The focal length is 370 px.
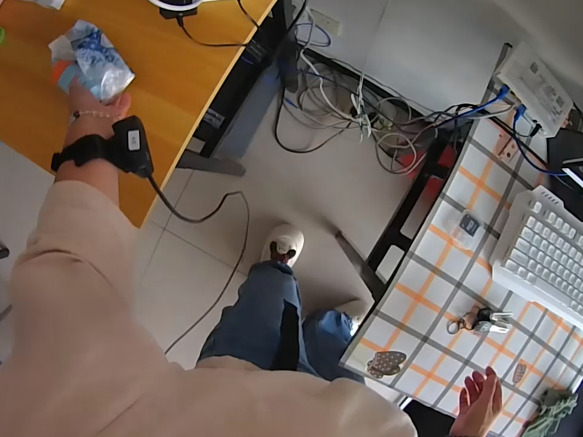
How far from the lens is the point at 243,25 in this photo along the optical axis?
47.0 centimetres

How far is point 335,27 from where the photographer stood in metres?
0.84

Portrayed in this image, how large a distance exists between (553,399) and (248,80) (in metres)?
0.85

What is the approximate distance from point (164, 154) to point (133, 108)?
0.08 metres

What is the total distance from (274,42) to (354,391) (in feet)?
1.99

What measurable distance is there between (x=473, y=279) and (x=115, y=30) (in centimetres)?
66.4

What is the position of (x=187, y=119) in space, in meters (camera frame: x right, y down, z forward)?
(-0.141, -0.142, 0.487)

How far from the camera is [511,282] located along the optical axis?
1.631 feet

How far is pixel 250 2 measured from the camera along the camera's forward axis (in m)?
0.45

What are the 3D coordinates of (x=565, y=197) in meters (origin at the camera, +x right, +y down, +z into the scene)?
(0.433, -0.050, 0.461)

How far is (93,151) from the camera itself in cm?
33.4

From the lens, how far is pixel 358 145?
1.14m

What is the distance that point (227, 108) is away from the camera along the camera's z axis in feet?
2.25

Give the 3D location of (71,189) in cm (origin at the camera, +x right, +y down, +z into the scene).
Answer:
(-21.2, -3.4, 31.2)

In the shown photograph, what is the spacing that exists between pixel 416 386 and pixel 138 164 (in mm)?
516

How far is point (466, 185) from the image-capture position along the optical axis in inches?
19.49

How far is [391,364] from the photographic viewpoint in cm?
52.4
